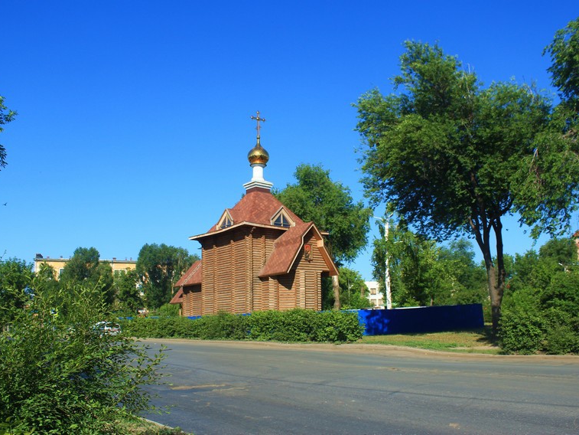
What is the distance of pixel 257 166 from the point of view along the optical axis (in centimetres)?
4283

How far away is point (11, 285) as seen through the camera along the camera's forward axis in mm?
5099

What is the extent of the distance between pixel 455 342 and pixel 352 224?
105 feet

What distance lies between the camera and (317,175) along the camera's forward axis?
5708 centimetres

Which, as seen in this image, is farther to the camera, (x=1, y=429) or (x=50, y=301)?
(x=50, y=301)

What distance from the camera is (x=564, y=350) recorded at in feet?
54.4

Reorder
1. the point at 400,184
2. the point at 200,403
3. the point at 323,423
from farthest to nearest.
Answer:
the point at 400,184 → the point at 200,403 → the point at 323,423

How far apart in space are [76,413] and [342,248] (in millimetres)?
53356

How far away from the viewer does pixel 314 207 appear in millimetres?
54699

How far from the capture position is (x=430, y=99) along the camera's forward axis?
24.1 m

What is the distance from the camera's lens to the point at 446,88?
23.4 m

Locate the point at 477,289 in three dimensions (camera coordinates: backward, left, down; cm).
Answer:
(-7500, -2674, 1017)

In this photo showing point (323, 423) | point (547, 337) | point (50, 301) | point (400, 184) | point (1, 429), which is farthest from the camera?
point (400, 184)

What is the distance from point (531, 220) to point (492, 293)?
612 cm

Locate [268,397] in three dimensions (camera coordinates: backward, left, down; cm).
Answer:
(-995, 39, 342)

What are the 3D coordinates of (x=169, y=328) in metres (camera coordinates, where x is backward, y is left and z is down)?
(-37.10, 8.56, 7.88)

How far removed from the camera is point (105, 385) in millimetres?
4965

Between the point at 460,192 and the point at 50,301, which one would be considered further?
the point at 460,192

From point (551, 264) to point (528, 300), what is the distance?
6.31 ft

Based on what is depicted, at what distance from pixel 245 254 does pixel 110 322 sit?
3159 centimetres

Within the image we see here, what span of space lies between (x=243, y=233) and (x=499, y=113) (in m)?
19.8

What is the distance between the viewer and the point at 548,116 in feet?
72.0

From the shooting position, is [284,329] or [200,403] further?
[284,329]
